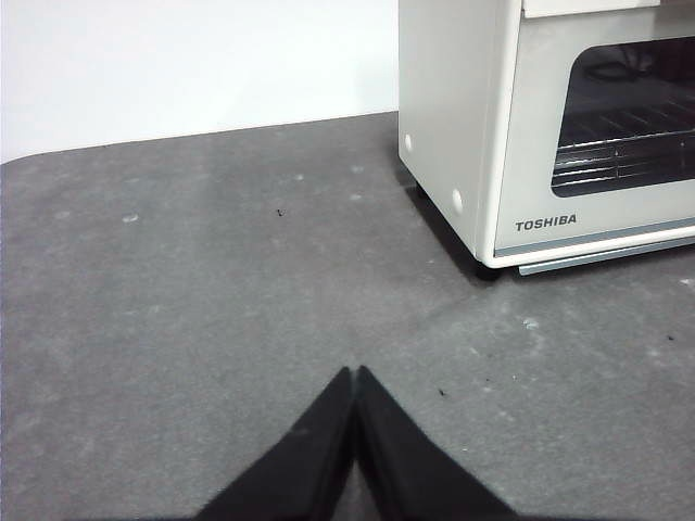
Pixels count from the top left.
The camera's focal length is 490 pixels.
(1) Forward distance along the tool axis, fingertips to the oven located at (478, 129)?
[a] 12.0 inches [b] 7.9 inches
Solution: b
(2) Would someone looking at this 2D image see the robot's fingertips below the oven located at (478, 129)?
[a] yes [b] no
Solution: a
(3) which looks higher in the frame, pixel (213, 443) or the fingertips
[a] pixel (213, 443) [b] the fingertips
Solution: b
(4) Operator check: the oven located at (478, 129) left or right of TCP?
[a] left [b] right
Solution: b
